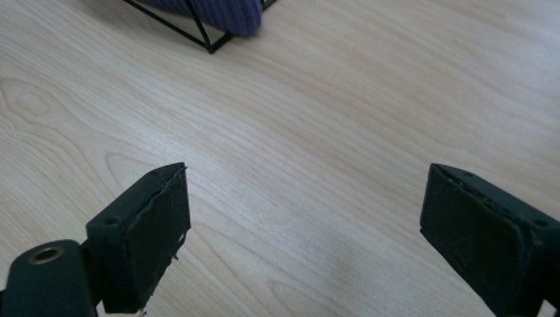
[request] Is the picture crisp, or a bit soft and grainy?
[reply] A bit soft and grainy
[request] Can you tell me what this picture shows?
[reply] Two dark gripper fingers are held apart over a pale wood-grain surface, with part of a black wire frame and some purple ribbed fabric at the top edge.
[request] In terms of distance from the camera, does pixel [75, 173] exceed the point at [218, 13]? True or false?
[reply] false
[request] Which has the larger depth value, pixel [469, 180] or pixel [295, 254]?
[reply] Pixel [295, 254] is deeper.
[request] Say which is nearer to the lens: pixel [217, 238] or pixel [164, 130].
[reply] Going with pixel [217, 238].
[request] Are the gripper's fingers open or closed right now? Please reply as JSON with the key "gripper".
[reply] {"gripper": "open"}
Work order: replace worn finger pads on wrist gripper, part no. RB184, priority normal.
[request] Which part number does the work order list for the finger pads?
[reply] RB184
